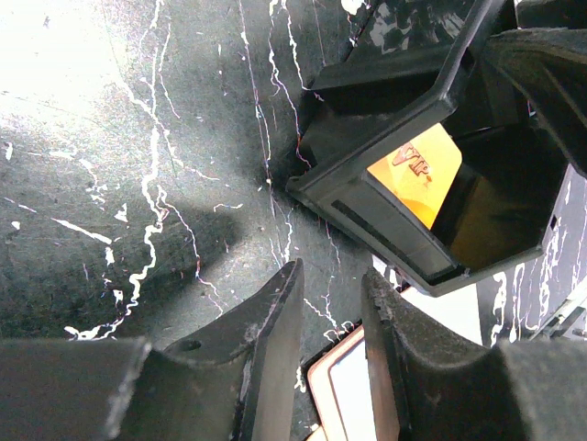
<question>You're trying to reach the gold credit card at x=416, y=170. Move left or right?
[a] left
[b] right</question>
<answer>[b]</answer>
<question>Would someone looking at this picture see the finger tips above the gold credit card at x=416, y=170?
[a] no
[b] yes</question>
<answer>[a]</answer>
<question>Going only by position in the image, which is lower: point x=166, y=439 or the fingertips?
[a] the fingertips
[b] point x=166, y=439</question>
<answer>[b]</answer>
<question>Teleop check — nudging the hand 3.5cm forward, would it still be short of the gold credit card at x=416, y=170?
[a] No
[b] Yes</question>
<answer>[b]</answer>
